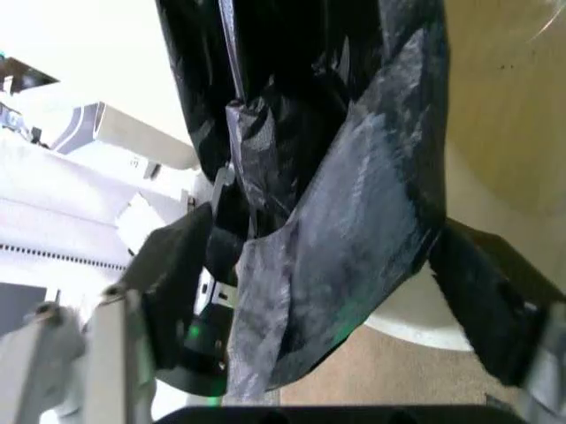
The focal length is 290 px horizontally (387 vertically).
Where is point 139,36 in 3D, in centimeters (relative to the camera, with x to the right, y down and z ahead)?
(-24.4, -23.1, 49.1)

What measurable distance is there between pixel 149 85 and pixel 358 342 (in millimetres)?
602

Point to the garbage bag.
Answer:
(336, 246)

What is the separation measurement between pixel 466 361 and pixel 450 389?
1.82 inches

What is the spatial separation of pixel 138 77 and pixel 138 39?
7.7cm

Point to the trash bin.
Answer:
(504, 107)

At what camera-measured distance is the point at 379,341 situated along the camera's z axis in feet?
1.962

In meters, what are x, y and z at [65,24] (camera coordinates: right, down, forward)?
(-0.358, -0.238, 0.472)

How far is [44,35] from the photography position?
48.7cm

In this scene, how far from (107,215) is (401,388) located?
109.7 centimetres

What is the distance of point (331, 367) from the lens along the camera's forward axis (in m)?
0.670

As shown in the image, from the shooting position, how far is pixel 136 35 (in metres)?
0.489

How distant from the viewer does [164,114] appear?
64.7cm

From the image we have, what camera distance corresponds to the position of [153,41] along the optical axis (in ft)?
1.640

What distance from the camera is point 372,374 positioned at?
0.591 m

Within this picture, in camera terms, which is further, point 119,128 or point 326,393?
point 119,128

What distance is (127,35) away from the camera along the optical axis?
48.9 centimetres

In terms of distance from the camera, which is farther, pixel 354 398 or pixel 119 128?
pixel 119 128
